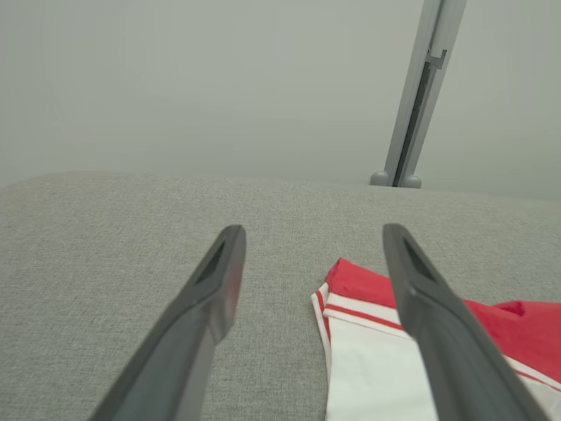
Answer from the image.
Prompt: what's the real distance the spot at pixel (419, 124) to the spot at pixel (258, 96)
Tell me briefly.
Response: Just about 341 millimetres.

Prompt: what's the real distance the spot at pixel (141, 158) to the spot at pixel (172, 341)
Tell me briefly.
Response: Just about 783 millimetres.

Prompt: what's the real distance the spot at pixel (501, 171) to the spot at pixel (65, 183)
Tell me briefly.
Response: Just about 819 millimetres.

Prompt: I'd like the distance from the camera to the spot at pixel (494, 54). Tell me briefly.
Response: It's 609 millimetres away.

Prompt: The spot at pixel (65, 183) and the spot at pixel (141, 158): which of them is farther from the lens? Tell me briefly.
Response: Probably the spot at pixel (141, 158).

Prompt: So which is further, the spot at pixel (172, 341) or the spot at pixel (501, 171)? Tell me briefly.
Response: My answer is the spot at pixel (501, 171).

